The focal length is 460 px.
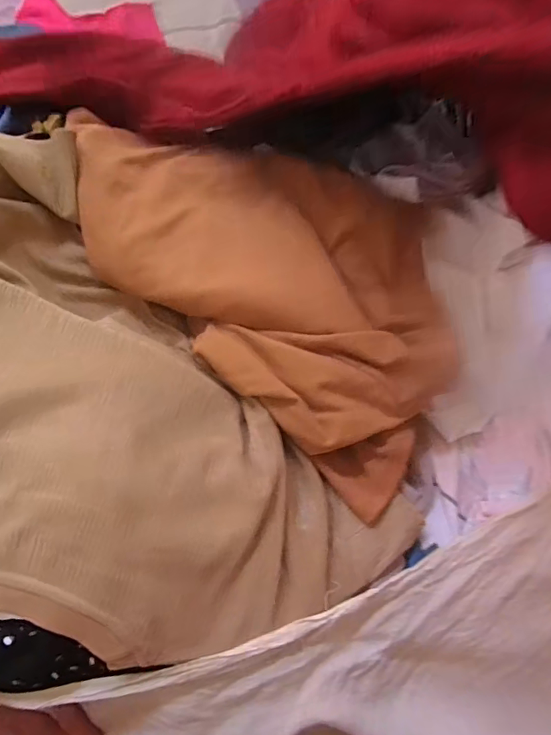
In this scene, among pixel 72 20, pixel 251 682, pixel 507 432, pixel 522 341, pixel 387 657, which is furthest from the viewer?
pixel 72 20

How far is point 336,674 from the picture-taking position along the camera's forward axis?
1.159 ft

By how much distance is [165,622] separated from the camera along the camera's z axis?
12.46 inches

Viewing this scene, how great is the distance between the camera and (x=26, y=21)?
0.639m

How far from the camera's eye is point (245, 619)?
34.0 centimetres

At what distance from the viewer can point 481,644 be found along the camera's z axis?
387 mm

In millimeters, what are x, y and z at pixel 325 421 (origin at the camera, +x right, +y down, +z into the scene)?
(42, 48, 395)

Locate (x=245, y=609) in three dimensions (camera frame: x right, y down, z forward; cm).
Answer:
(-2.4, 19.2, 34.1)

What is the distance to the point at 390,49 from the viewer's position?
0.355 meters

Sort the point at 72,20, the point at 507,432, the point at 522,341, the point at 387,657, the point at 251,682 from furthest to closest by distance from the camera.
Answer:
1. the point at 72,20
2. the point at 522,341
3. the point at 507,432
4. the point at 387,657
5. the point at 251,682

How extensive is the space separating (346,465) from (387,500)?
0.047 m

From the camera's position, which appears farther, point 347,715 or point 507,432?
point 507,432

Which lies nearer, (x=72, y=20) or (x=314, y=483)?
(x=314, y=483)

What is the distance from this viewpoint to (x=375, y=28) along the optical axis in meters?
0.356

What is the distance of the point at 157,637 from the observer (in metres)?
0.313

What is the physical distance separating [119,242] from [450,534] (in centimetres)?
41.3

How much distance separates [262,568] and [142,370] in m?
0.193

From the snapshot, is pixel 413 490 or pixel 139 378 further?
pixel 413 490

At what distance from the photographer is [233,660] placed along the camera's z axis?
1.072 ft

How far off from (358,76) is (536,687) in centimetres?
53.6

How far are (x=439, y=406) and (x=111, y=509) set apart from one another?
0.310 meters

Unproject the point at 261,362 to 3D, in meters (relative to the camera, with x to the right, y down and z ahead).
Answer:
(-0.013, -0.002, 0.400)

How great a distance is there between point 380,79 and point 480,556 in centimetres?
37.7
